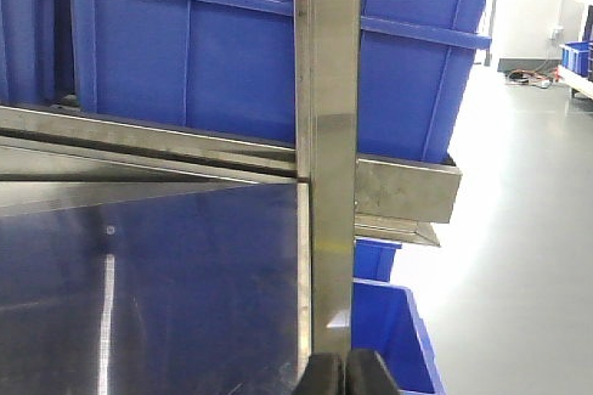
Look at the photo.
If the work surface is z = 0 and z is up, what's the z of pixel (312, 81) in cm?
11.1 cm
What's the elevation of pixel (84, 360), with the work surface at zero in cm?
0.0 cm
